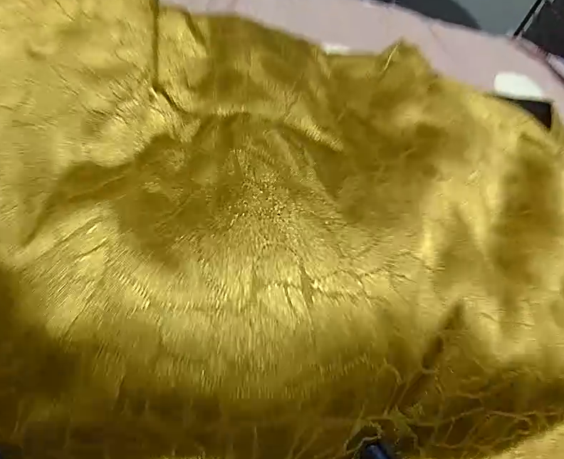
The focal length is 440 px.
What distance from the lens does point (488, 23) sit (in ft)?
3.942

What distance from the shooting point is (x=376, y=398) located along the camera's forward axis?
127 millimetres

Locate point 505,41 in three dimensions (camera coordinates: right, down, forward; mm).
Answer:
(271, -229, 431)

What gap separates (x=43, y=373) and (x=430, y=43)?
402mm

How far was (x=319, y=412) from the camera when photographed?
4.75 inches

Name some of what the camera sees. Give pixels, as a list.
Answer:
- gold garment (255, 296)

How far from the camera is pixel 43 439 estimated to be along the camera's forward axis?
0.101 metres

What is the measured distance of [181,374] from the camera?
0.367 feet

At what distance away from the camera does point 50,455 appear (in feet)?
0.331

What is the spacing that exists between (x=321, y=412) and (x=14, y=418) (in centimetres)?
9.3

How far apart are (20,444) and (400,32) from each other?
406 mm

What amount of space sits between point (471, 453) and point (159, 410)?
11.3 cm

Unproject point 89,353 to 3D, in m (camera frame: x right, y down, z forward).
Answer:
(-0.053, 0.033, 0.109)

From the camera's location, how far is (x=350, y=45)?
0.323 meters

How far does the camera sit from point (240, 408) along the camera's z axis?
0.114 m
